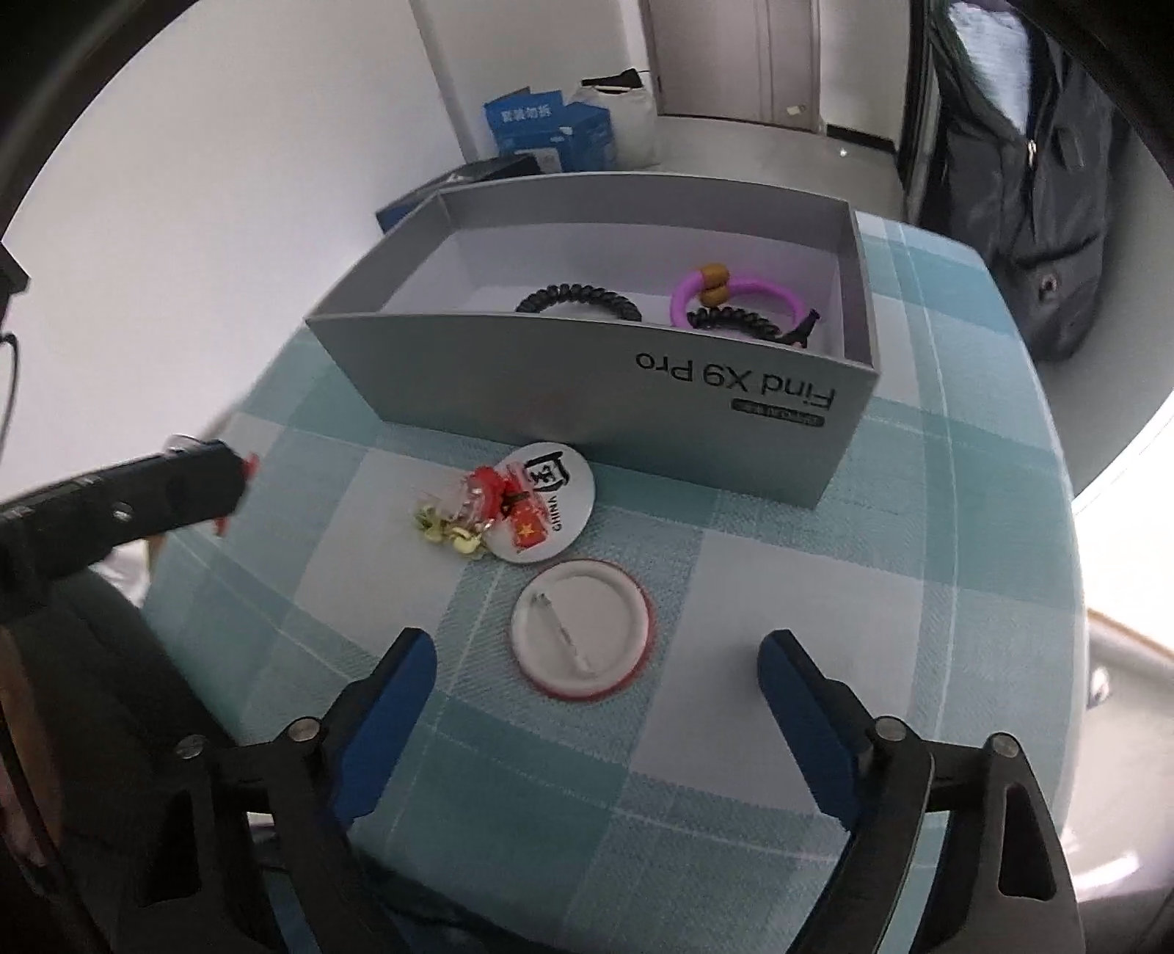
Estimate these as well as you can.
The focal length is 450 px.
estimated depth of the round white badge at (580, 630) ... 12.7 centimeters
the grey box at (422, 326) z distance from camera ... 11.6 centimeters
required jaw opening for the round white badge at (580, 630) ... 4.1 centimeters
